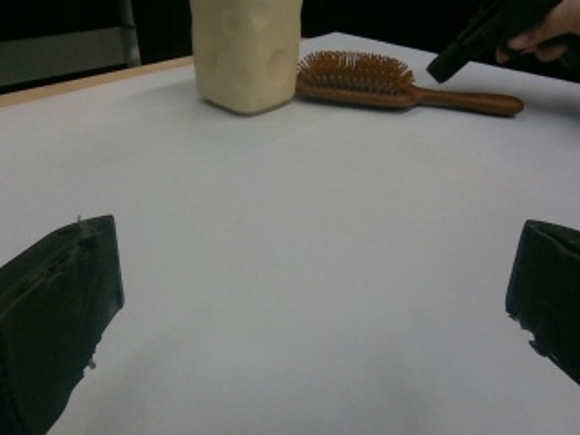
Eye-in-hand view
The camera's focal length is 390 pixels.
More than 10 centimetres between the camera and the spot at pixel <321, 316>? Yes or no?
yes

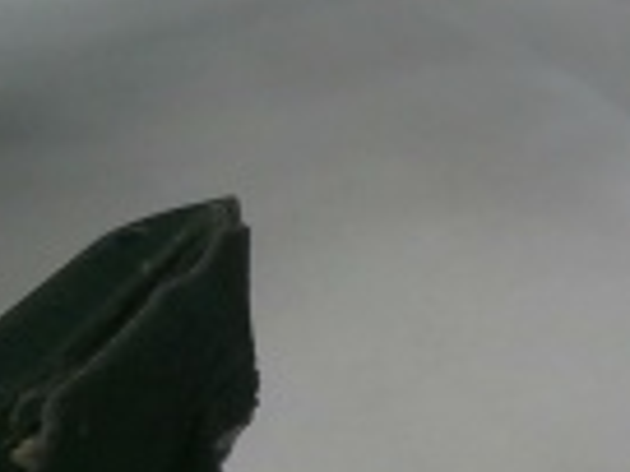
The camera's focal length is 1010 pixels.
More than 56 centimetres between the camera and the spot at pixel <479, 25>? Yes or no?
no

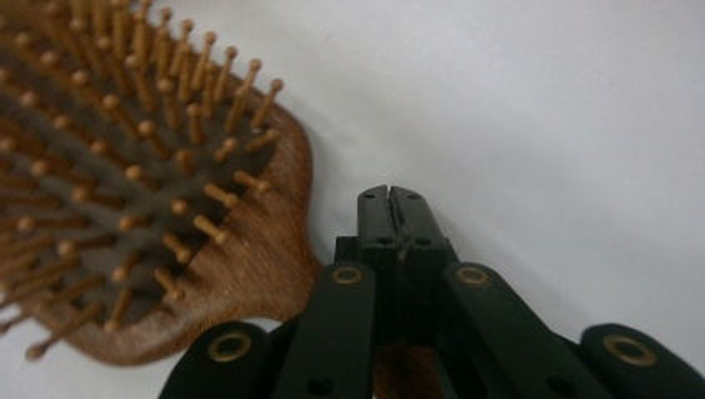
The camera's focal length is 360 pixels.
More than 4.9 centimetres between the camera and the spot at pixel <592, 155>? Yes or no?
yes

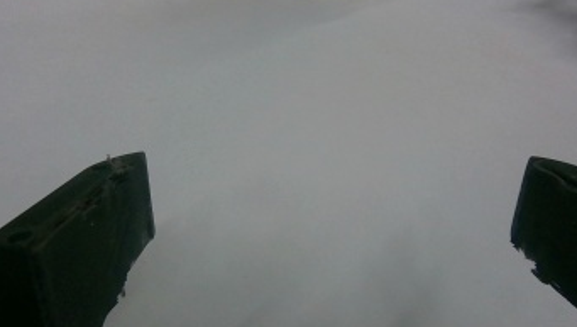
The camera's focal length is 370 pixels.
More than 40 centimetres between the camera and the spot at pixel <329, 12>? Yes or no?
no

